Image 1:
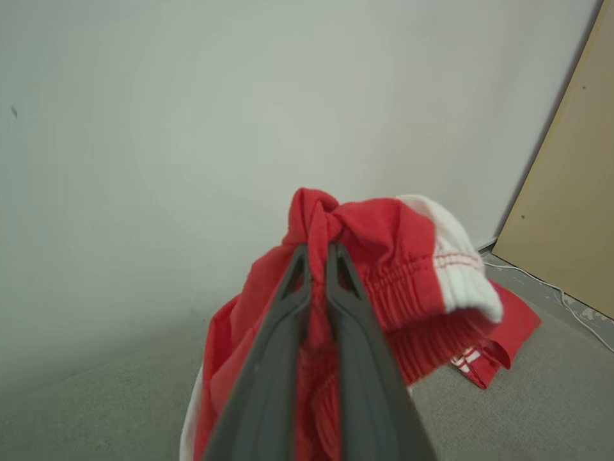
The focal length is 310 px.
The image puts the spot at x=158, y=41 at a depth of 340 mm.
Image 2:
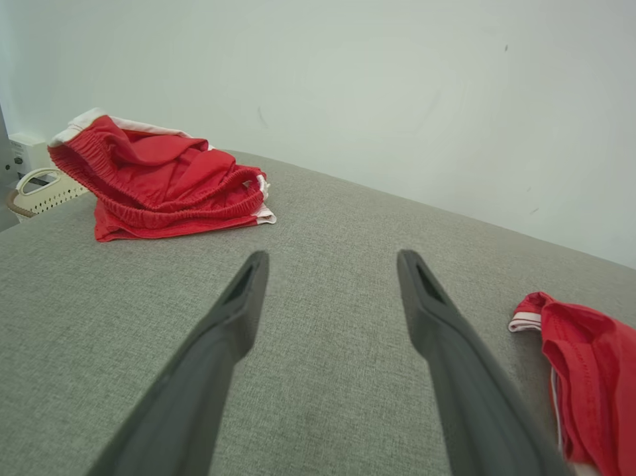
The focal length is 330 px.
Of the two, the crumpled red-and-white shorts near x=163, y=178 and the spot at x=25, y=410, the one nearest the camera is the spot at x=25, y=410.
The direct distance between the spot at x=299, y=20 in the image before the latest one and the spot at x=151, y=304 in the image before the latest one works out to 466 mm.
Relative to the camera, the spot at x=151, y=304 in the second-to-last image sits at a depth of 483 mm.
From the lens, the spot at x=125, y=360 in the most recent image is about 188 mm away.
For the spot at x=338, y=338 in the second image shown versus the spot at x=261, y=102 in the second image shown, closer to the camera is the spot at x=338, y=338 in the second image shown.
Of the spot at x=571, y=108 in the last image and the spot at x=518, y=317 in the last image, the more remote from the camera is the spot at x=571, y=108 in the last image.
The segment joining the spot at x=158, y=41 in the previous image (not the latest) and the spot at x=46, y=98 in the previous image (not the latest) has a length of 129 mm.
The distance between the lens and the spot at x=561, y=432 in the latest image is 178 mm.
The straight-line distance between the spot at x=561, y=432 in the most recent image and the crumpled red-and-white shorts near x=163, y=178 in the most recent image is 343 mm.
